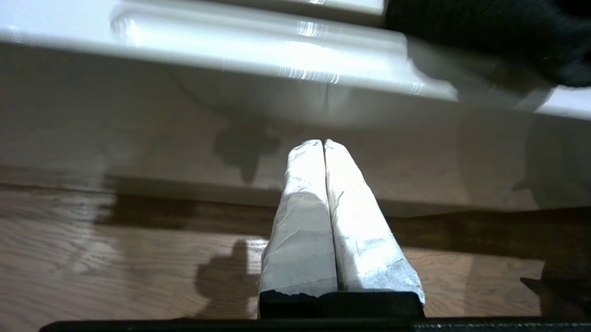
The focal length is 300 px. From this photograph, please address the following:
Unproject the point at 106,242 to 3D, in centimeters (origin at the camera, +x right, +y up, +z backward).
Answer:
(-39.1, -15.6, -61.1)

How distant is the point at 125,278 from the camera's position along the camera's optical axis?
599 mm

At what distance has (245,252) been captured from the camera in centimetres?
64.0

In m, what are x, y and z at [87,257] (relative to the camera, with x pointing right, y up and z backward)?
(-0.424, -0.184, -0.599)

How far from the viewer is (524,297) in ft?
2.25

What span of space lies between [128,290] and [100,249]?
10.3 centimetres

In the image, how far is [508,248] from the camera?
0.71m

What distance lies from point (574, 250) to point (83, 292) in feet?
3.69

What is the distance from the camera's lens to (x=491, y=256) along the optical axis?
2.302 ft

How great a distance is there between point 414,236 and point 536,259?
0.31 meters

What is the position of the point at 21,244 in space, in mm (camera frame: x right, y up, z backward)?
(-550, -155, -591)

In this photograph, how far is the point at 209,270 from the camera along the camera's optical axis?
0.62 metres

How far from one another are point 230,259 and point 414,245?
418 millimetres

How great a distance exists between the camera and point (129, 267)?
1.986ft

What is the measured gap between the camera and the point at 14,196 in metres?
0.61

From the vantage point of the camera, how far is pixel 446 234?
701mm

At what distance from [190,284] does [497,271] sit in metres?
0.70

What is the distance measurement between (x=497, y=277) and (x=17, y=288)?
40.03 inches
